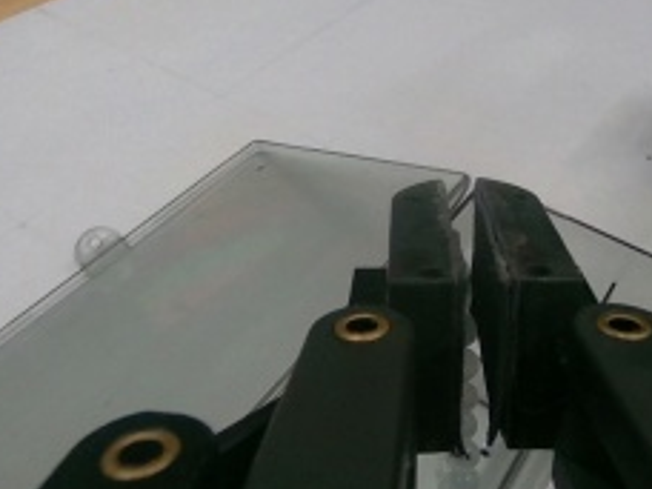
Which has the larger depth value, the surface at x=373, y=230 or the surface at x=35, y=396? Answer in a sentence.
That's the surface at x=373, y=230.

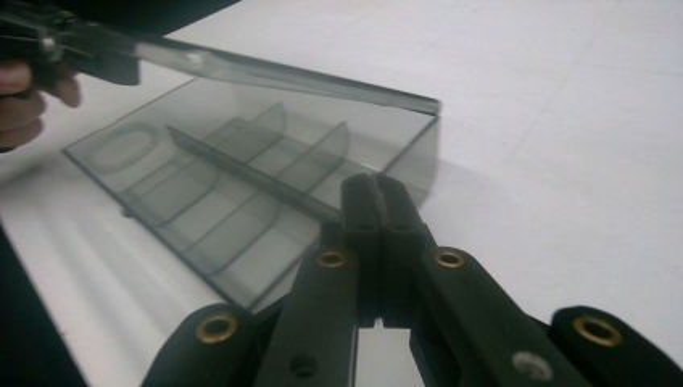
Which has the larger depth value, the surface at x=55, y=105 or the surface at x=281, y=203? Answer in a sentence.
That's the surface at x=55, y=105.

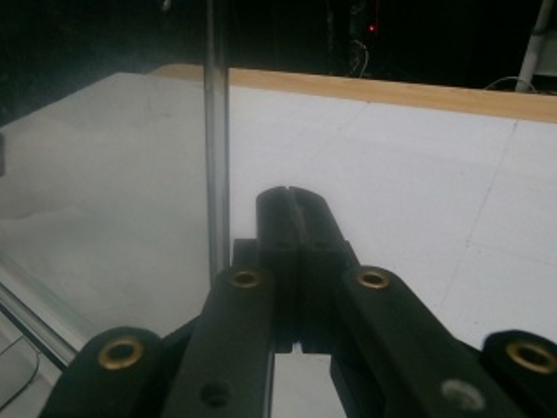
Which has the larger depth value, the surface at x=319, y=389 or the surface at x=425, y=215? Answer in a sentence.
That's the surface at x=425, y=215.

